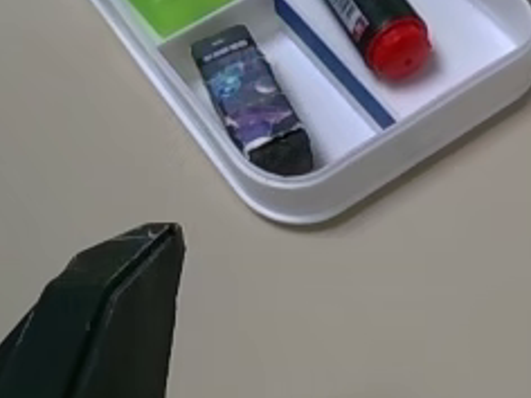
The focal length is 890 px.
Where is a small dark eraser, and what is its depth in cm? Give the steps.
Position in the image: (250, 102)
Endpoints: (224, 122), (281, 90)
Apparent size = √((281 - 224)² + (122 - 90)²) = 65 px
Real size ≈ 1.6 cm
Distance from the camera = focal length · real size / apparent size = 890 · 1.6 / 65 = 21.9 cm
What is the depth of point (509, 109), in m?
0.228
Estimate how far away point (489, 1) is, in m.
0.235
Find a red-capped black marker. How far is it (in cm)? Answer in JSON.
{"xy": [385, 25], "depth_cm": 22.2}
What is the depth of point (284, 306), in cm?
20.3
